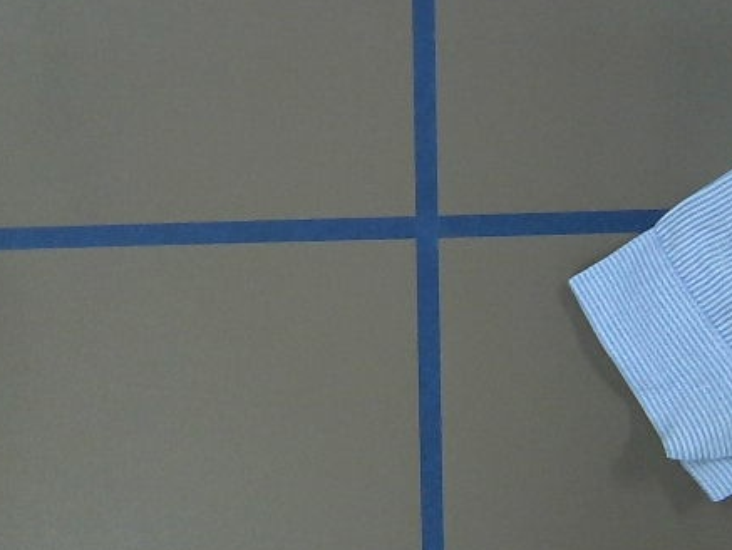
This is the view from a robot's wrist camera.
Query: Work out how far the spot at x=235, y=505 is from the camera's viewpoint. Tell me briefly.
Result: Roughly 35.6 cm.
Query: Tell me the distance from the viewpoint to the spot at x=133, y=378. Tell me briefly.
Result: Roughly 35.8 cm.
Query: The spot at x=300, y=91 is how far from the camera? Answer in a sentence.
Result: It's roughly 34.9 cm from the lens.
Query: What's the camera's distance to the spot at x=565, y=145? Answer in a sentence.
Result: The spot at x=565, y=145 sits about 34.2 cm away.
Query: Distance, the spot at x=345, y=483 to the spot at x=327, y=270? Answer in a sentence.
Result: The distance is about 9.7 cm.
